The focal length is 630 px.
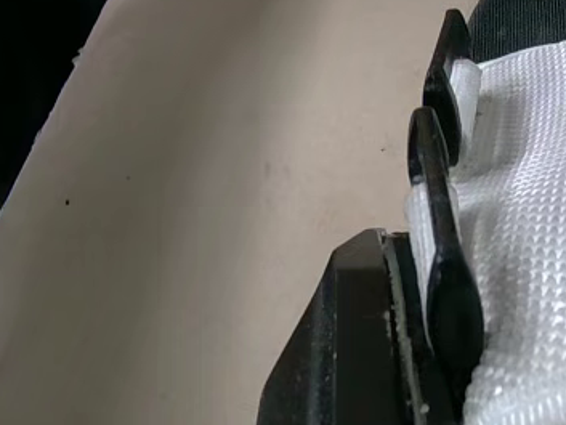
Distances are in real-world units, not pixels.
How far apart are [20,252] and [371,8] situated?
0.149m

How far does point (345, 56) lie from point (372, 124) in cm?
3.7

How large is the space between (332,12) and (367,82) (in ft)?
0.149

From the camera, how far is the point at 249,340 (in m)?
0.167

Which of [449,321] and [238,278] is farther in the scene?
[238,278]

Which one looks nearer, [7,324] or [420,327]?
[420,327]

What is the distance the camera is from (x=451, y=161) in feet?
0.292

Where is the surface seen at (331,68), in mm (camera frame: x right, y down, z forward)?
(17, -50, 218)

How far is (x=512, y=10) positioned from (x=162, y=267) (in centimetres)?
12.3

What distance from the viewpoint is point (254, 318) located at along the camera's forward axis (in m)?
0.171

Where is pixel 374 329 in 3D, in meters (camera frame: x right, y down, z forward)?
(0.009, 0.012, 0.063)

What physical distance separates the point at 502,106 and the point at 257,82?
5.64 inches

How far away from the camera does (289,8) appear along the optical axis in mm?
247

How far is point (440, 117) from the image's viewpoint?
9.0 centimetres

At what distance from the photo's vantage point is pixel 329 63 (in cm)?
21.9

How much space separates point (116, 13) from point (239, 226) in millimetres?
153

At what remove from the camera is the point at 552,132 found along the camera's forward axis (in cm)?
8.5

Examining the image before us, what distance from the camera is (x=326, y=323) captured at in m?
0.067

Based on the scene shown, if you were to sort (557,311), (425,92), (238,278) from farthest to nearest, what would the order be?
(238,278), (425,92), (557,311)

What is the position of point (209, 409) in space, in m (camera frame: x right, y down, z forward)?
(-0.018, 0.048, 0.159)

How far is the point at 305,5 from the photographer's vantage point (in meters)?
0.244

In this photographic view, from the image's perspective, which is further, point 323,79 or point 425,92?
point 323,79

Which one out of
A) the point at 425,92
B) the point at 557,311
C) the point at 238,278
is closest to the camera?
the point at 557,311
